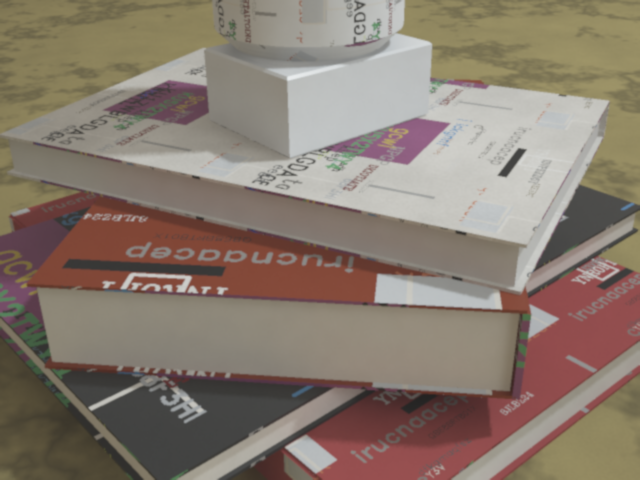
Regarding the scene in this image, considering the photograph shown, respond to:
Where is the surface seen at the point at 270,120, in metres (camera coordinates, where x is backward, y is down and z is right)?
(-0.243, -0.036, -0.015)

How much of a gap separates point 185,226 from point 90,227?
0.028 metres

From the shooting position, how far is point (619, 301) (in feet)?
0.876

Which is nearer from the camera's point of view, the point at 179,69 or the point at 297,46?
the point at 297,46

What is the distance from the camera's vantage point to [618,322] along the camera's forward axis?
256 millimetres

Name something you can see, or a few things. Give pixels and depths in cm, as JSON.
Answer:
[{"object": "box", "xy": [317, 94], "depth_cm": 23.9}]

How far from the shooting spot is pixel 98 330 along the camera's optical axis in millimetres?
215

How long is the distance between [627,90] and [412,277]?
37.0 cm

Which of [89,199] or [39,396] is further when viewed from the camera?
[89,199]

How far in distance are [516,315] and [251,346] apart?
6.9 centimetres

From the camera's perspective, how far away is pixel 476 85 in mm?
304

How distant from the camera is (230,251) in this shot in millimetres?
221

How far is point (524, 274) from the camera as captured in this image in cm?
20.7

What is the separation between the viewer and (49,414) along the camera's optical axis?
0.803 feet

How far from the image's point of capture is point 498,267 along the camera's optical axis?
20.1 centimetres

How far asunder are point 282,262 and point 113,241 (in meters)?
0.050

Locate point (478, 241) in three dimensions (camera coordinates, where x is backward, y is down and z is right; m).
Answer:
(-0.200, 0.000, 0.040)

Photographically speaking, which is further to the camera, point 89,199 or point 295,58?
point 89,199
